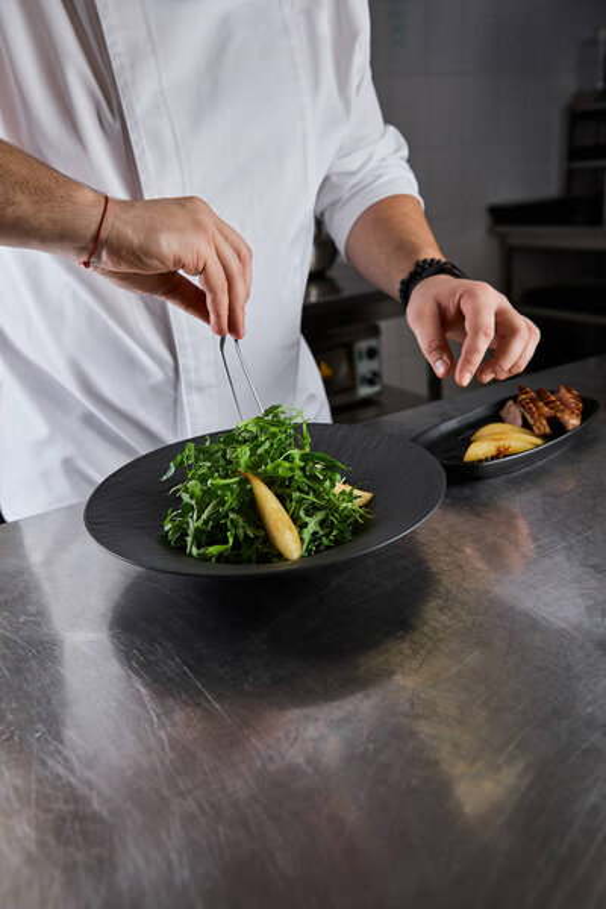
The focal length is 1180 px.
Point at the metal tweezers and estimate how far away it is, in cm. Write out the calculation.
Position in the image: (244, 371)
Edge pixels: (224, 335), (259, 412)
Apparent size = sqrt((259 - 224)^2 + (412 - 335)^2) = 85 px
True size: about 7.1 cm
Depth = focal length * true size / apparent size = 1180 * 7.1 / 85 = 98.6 cm
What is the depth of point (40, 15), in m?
1.02
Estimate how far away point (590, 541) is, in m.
0.87
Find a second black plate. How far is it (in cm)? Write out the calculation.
Position in the image: (467, 424)
Edge pixels: (418, 444), (582, 431)
Apparent size = sqrt((582 - 418)^2 + (444 - 431)^2) = 165 px
True size: about 14.4 cm
Depth = focal length * true size / apparent size = 1180 * 14.4 / 165 = 103.0 cm
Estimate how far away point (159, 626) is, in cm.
81.2
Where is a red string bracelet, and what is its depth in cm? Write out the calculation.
Position in the image: (97, 235)
Edge pixels: (85, 267), (108, 197)
Apparent size = sqrt((108 - 85)^2 + (267 - 197)^2) = 74 px
True size: about 5.7 cm
Depth = focal length * true size / apparent size = 1180 * 5.7 / 74 = 90.9 cm
